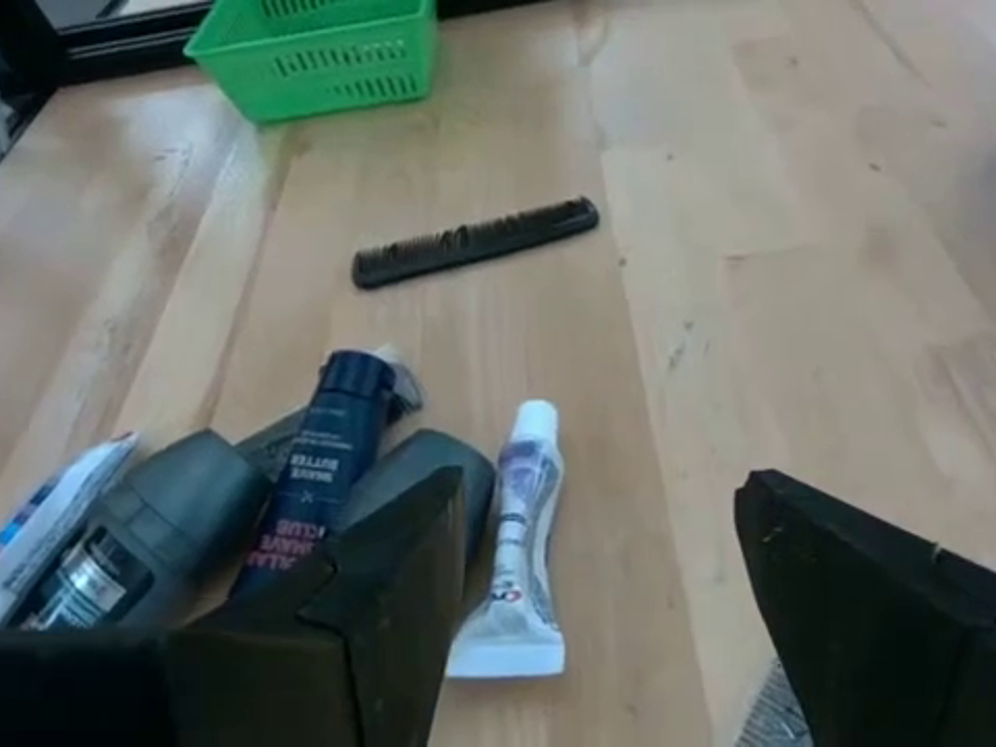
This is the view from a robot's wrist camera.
Is the white tube at [511, 640] still farther away than 40 mm along the line the tool tip is pointing?

yes

what's the forward distance to the black comb from the fingertips along the gripper's axis

About 244 mm along the axis.

From what the wrist cam shows, up or down to be dead-on the white tube at [511, 640]?

Looks like down.

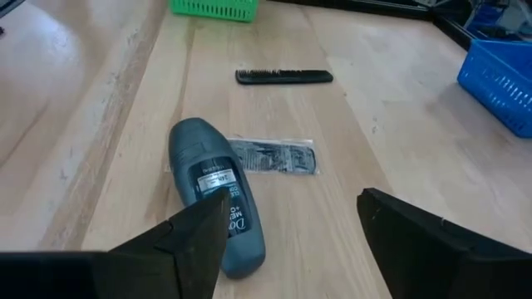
Is the black comb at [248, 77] still farther away than 160 mm along the line the tool tip is pointing?

yes

From what the wrist cam shows, up or down to be dead-on the black comb?

Looks like up.

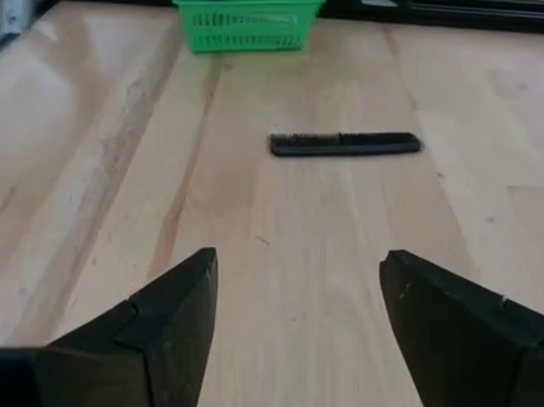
Is the black comb at [297, 145] still farther away than 510 mm along the line the tool tip is pointing?

no

